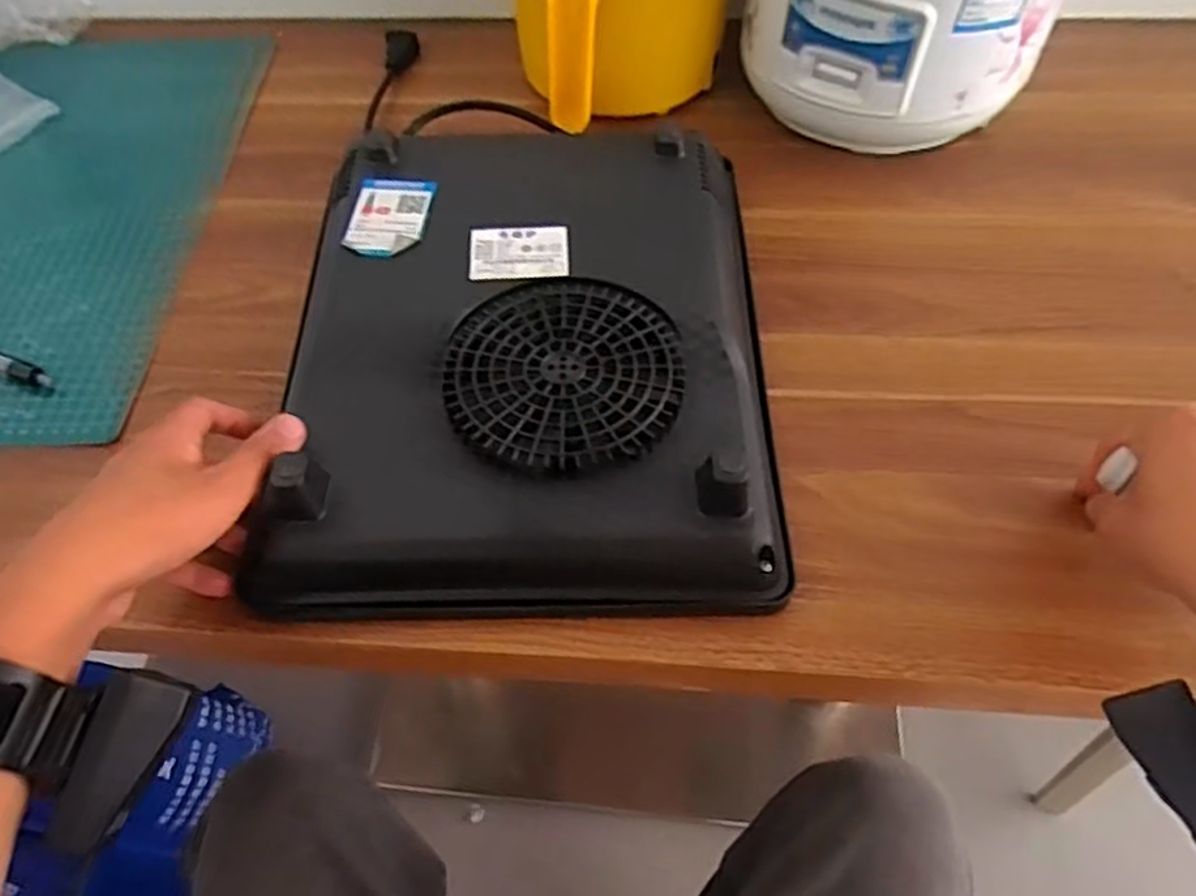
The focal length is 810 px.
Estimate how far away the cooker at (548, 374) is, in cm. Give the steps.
Endpoints: (237, 569), (792, 569)
Actual size ≈ 31.2 cm
Apparent size = 792 - 237 = 555 px
Depth = focal length · actual size / apparent size = 810 · 31.2 / 555 = 45.5 cm
